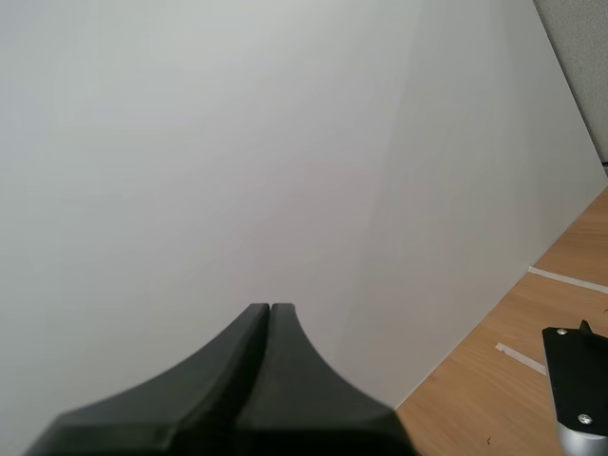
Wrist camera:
est. distance the surface at 314,309 to the surface at 431,221 = 230 millimeters
the surface at 194,81 depth estimate = 431 millimeters
the surface at 314,309 vs the surface at 85,271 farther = the surface at 314,309
the surface at 300,273 z distance from camera = 522 millimeters
the surface at 431,221 observed depth = 586 millimeters
